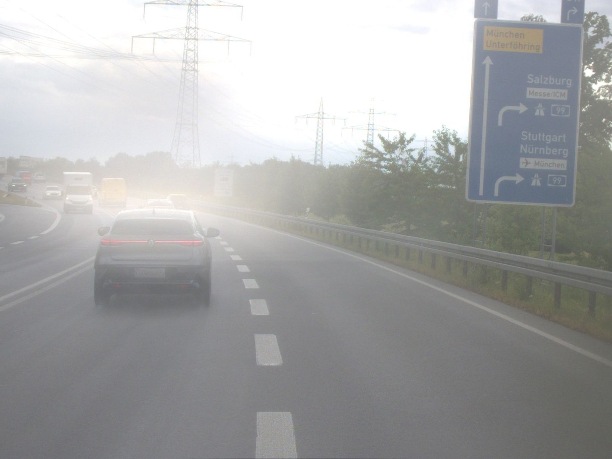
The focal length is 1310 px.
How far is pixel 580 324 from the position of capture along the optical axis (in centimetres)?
1739

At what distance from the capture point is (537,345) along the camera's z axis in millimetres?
14785

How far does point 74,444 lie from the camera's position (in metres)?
8.41

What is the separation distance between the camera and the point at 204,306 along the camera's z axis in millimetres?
18740

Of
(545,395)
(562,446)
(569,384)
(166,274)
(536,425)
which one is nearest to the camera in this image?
(562,446)

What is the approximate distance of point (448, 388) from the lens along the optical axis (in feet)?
36.3

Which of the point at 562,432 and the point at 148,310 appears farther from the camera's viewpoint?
the point at 148,310

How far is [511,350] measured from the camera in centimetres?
1433

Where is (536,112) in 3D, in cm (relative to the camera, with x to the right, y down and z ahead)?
(582, -294, 3312)

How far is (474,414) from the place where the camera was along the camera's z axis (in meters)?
9.82

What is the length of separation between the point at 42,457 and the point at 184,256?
10794 mm

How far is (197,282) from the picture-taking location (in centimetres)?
1866

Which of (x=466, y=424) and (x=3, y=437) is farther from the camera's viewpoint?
(x=466, y=424)

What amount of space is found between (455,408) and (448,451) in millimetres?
1789

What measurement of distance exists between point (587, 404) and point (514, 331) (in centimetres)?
606

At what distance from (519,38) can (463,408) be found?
24.0m

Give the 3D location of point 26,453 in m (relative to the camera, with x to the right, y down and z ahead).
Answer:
(-1.75, 1.39, 8.17)

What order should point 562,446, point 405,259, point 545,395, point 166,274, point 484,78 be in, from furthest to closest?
1. point 405,259
2. point 484,78
3. point 166,274
4. point 545,395
5. point 562,446

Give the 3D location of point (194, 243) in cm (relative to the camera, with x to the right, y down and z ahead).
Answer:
(-159, 20, 1874)

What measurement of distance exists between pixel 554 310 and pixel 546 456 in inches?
451

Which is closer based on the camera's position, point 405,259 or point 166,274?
point 166,274

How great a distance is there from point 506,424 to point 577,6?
25339mm

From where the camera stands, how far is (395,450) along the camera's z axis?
8312 millimetres
